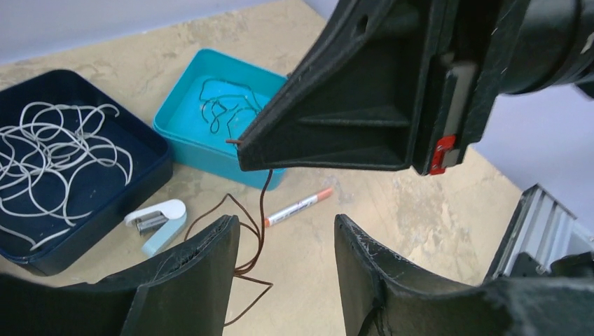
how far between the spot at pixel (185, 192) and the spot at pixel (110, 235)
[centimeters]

~9.8 cm.

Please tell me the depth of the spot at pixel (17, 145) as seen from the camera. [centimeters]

~35.9 cm.

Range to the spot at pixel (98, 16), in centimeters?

~47.1 cm.

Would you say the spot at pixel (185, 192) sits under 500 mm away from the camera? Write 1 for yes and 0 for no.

1

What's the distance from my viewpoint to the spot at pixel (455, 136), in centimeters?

~12.3 cm.

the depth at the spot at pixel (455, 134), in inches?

~4.8 in.

